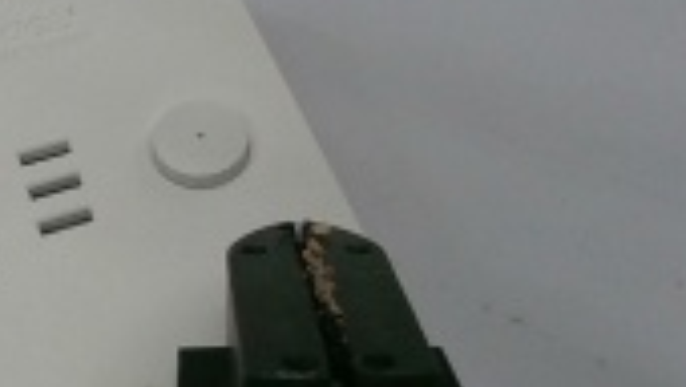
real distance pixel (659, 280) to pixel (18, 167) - 10.8 cm
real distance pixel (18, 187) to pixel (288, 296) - 5.3 cm
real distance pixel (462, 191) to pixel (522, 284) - 2.0 cm
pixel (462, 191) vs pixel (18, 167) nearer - pixel (18, 167)
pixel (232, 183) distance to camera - 12.4 cm
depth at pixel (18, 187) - 11.9 cm
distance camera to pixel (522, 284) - 15.4 cm
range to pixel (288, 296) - 8.7 cm
